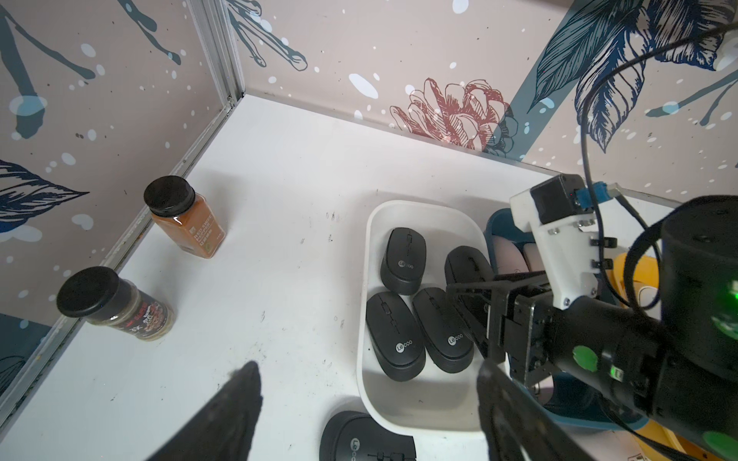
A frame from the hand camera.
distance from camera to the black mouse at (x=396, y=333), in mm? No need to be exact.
Roughly 304 mm.

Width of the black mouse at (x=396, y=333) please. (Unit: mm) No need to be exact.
Roughly 59 mm.

